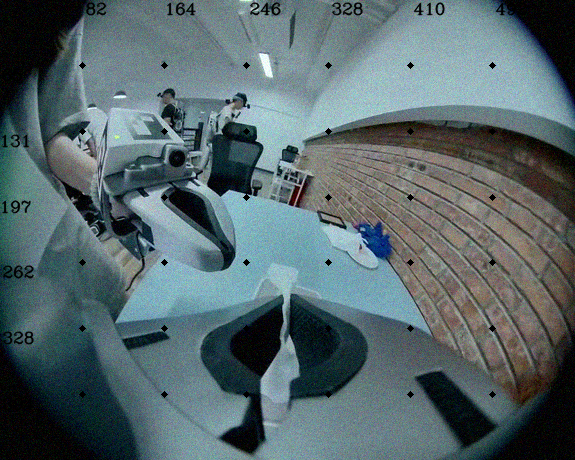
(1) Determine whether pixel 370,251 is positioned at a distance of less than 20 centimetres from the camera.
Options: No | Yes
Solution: No
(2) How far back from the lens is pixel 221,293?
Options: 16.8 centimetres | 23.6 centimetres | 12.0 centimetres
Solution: 23.6 centimetres
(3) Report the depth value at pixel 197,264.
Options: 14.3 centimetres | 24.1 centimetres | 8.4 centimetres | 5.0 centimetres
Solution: 8.4 centimetres
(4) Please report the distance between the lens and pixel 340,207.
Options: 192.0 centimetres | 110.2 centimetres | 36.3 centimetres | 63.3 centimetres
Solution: 110.2 centimetres
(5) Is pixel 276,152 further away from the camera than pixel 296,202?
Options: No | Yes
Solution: Yes
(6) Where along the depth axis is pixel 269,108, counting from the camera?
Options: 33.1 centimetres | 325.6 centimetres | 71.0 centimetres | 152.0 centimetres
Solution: 325.6 centimetres
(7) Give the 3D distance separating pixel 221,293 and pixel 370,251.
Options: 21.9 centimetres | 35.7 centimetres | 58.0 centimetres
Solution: 58.0 centimetres
